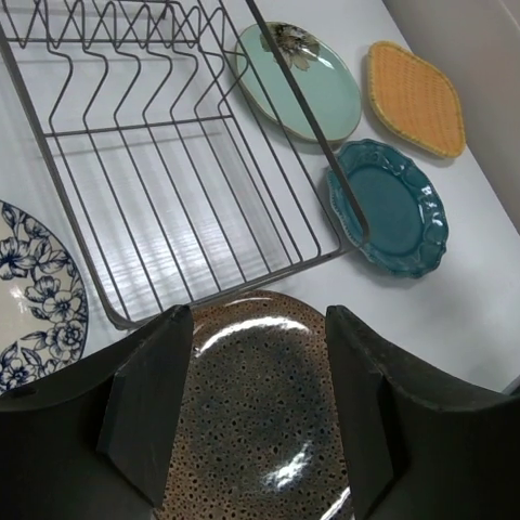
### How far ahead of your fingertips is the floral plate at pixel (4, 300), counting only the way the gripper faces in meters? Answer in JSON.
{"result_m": 0.109}

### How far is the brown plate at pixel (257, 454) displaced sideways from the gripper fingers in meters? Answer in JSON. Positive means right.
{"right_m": -0.009}

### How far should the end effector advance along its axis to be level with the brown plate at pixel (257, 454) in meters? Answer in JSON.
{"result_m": 0.027}

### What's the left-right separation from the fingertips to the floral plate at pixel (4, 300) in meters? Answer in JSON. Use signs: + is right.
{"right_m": -0.208}

